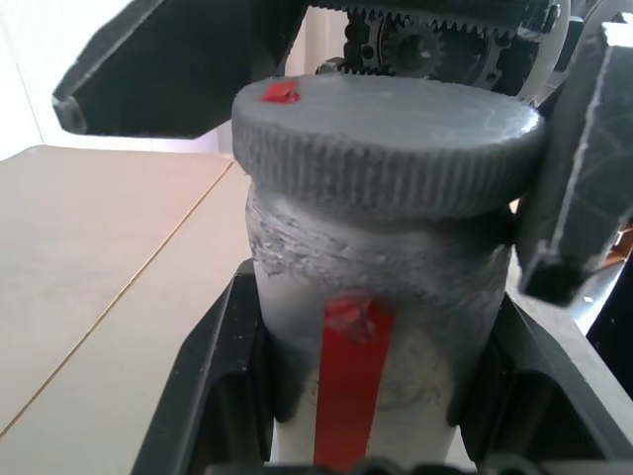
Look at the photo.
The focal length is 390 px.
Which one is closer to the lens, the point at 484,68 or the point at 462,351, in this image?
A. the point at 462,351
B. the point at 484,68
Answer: A
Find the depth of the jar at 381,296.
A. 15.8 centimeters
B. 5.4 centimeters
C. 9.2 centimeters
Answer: B
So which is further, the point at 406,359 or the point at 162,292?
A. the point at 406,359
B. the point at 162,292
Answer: B
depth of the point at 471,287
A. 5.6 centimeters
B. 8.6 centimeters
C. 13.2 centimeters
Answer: A
